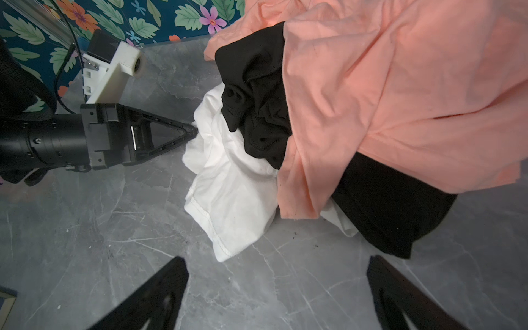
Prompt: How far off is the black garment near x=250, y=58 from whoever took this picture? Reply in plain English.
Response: That's 17 cm.

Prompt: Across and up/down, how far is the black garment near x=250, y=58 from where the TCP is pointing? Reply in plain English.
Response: 2 cm to the left and 9 cm up in the gripper frame.

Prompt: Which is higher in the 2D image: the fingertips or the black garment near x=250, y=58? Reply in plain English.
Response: The black garment near x=250, y=58 is higher in the 2D image.

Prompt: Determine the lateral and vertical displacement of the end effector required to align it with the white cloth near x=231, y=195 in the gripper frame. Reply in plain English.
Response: The in-plane displacement from the gripper axis to the white cloth near x=231, y=195 amounts to 5 cm to the left and 4 cm down.

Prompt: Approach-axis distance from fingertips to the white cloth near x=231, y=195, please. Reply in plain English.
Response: 11 cm along the approach axis.

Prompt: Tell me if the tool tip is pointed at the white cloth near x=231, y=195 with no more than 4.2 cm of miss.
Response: no

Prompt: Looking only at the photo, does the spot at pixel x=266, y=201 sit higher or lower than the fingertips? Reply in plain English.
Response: In the photo, the spot at pixel x=266, y=201 appears higher than the fingertips.

